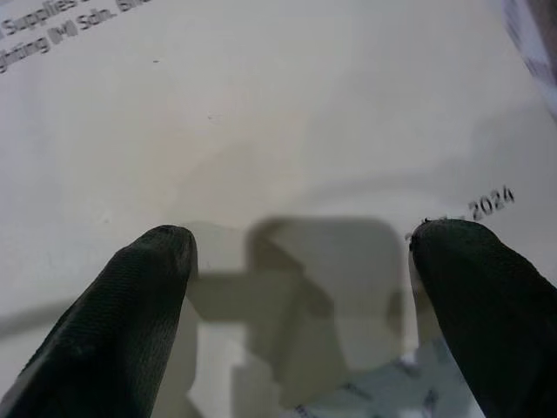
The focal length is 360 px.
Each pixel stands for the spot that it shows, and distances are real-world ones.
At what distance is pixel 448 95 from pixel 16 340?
0.492 feet

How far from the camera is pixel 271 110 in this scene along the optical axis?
110 mm

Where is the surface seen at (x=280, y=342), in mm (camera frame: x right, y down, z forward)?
(0, 40, 103)

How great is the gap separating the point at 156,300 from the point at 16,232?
0.064 m

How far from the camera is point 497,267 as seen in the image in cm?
6.9

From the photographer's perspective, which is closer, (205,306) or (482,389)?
(482,389)

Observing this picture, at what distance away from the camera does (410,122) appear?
110mm

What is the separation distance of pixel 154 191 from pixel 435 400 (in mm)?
104

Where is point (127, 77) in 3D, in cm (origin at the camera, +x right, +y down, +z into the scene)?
(-4.9, -4.1, 11.1)

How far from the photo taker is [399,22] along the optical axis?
0.366 feet

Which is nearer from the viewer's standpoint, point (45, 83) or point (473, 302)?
point (473, 302)

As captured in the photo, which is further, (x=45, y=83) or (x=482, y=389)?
(x=45, y=83)

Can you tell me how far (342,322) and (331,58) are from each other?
0.269ft

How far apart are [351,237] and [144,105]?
0.251ft

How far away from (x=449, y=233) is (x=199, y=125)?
7.8 cm

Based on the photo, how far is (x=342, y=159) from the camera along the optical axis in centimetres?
10.8

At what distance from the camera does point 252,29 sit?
0.112m

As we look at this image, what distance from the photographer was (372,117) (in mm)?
110

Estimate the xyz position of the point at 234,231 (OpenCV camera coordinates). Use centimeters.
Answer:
(-1.4, 0.7, 10.6)

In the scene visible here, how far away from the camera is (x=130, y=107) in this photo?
110mm

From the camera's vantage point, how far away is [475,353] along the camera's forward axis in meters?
0.071
